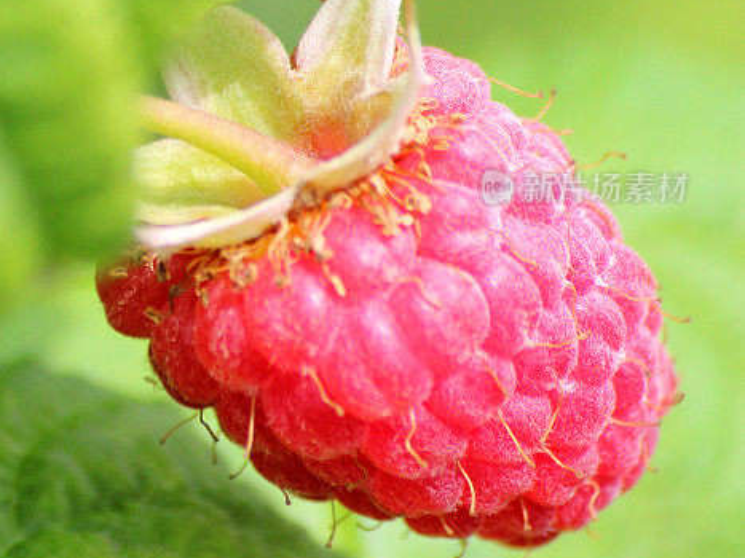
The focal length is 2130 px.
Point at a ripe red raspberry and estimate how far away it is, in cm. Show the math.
Pixel: (428, 332)
Edge pixels: (107, 313), (667, 356)
Apparent size = sqrt((667 - 107)**2 + (356 - 313)**2) = 562 px
True size ~ 2.1 cm
Distance = focal length * true size / apparent size = 2130 * 2.1 / 562 = 8.0 cm
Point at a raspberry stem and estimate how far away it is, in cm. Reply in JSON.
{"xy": [227, 142], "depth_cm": 7.8}
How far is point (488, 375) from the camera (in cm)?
8.0
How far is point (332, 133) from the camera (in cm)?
8.3
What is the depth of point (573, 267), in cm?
8.4
